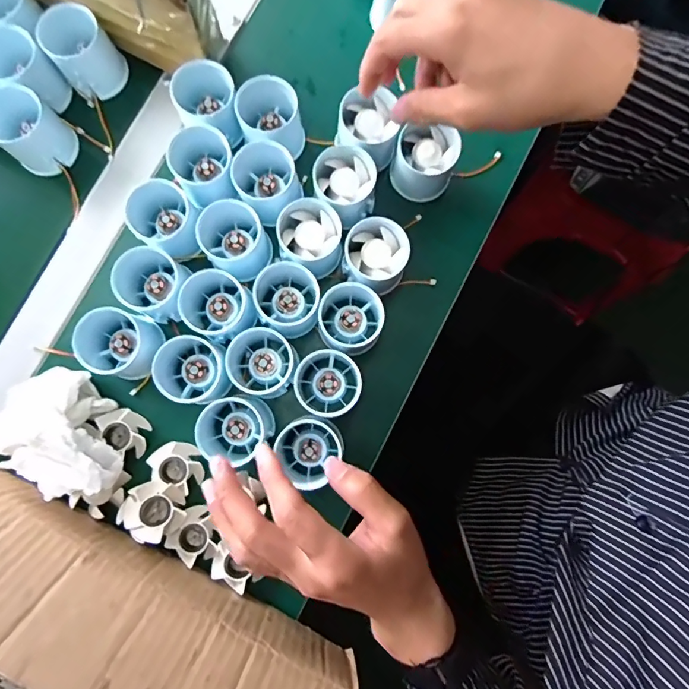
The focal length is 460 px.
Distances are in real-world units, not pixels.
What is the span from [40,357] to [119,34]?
295 mm

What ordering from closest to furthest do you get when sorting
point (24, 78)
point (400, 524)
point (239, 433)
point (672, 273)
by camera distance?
point (400, 524) → point (239, 433) → point (24, 78) → point (672, 273)

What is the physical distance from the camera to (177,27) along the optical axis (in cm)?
35.9

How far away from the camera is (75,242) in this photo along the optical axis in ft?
1.369

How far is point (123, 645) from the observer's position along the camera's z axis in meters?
0.288

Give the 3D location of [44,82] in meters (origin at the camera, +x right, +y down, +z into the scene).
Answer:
(-0.269, -0.236, 0.410)

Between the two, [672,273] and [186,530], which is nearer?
[186,530]

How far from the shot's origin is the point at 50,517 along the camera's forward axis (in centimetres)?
33.8

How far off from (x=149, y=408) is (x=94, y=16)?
1.123 feet

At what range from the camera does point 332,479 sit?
1.005 ft

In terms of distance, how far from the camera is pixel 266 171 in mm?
409

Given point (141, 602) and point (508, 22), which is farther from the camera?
point (141, 602)

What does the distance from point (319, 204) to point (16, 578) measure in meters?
0.335

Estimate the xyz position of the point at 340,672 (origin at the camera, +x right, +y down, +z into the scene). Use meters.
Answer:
(-0.003, 0.237, 0.330)

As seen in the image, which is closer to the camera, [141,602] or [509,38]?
[509,38]

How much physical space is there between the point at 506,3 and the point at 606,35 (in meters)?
0.057

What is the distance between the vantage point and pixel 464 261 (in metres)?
0.416

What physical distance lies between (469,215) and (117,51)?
0.360 m

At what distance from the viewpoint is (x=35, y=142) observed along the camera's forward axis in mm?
394

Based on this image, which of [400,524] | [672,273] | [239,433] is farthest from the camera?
[672,273]

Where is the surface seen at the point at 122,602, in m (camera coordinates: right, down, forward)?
(-0.148, 0.172, 0.305)

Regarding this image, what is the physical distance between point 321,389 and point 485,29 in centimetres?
26.1

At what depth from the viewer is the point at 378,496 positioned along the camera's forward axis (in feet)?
0.990
